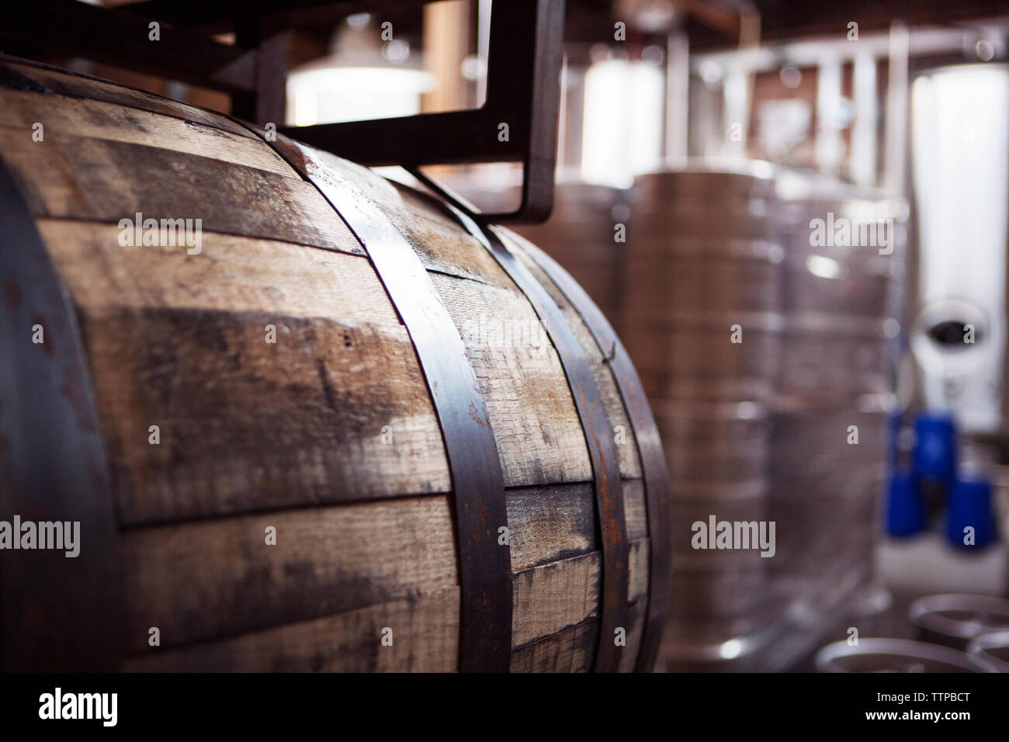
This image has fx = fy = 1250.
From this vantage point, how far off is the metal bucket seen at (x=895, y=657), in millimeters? About 2751 mm
